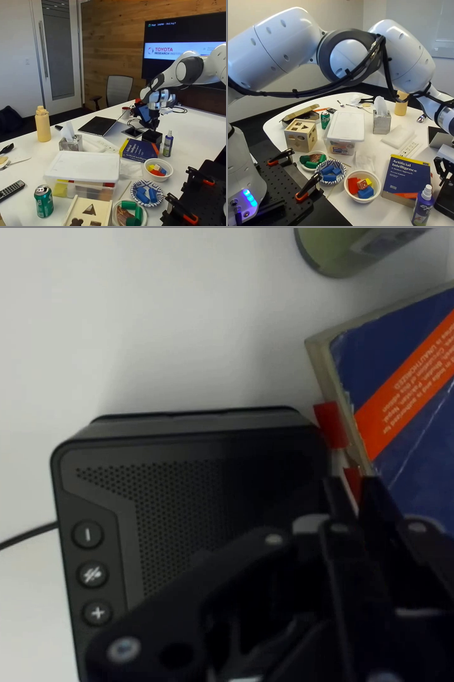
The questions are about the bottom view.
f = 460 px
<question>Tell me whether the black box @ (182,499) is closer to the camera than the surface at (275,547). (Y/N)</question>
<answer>N</answer>
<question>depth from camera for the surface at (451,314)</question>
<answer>Its depth is about 21.6 centimetres.</answer>
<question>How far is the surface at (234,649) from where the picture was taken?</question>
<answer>Looks like 10.6 centimetres.</answer>
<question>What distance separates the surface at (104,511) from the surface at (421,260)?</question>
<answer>Just about 21.6 centimetres.</answer>
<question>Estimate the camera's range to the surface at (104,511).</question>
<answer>20.0 centimetres from the camera.</answer>
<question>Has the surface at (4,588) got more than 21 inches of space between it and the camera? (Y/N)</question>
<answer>N</answer>
